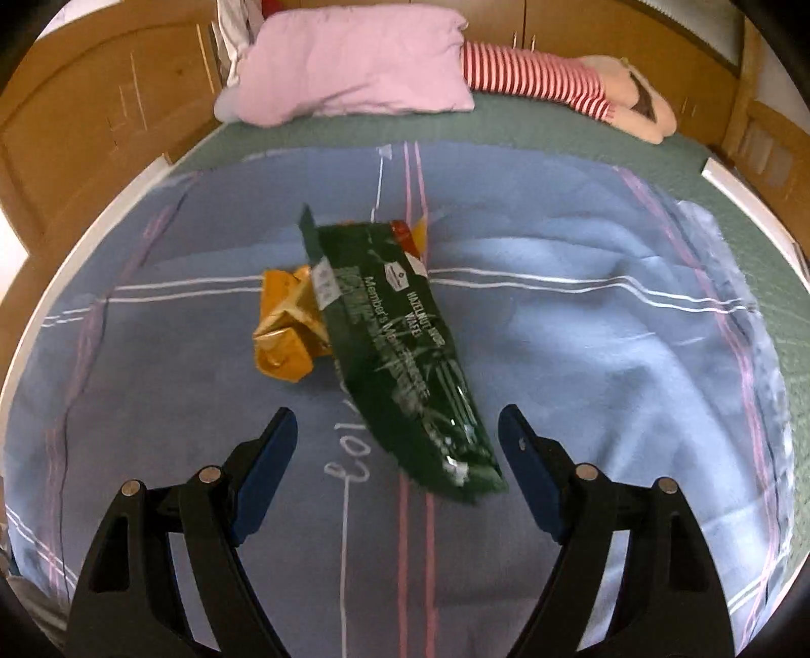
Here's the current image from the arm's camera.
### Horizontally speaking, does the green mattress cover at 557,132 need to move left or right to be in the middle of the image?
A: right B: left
B: left

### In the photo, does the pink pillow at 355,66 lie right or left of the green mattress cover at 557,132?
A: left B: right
A: left

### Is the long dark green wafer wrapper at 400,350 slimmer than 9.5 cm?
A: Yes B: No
A: Yes

